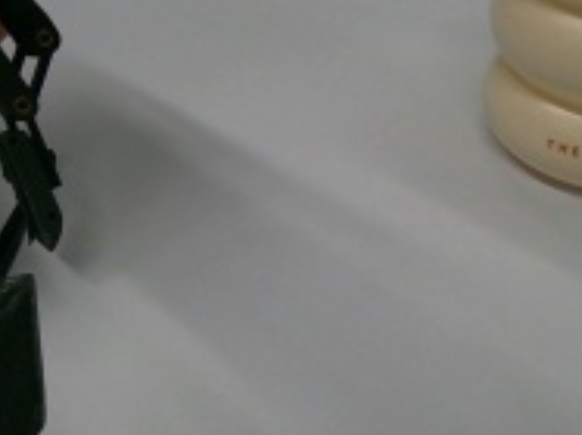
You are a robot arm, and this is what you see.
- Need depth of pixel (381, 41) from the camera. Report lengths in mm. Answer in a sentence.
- Pixel (381, 41) has a depth from the camera of 354 millimeters.
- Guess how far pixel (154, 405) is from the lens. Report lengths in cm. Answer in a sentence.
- Pixel (154, 405) appears at a camera distance of 19.5 centimeters.
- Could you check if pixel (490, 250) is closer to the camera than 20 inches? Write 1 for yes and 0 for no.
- 1
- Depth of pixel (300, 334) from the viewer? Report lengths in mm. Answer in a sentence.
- The camera sees pixel (300, 334) at a depth of 209 millimeters.
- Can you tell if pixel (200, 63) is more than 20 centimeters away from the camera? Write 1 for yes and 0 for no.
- 1
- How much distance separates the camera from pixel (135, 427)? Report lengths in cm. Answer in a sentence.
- In this image, the depth of pixel (135, 427) is roughly 19.0 centimeters.
